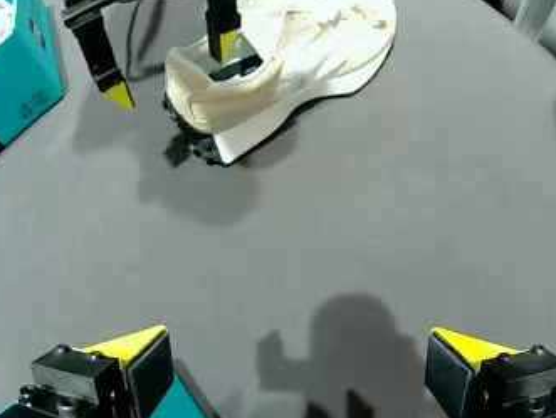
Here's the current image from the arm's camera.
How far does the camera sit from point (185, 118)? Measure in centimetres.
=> 30.6 centimetres
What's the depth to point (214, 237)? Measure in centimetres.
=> 32.4 centimetres
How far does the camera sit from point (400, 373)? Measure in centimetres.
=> 25.7 centimetres
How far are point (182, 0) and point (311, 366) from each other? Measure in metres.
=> 0.539 metres
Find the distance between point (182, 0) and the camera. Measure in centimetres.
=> 48.5 centimetres
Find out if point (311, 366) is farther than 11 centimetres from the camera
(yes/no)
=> yes
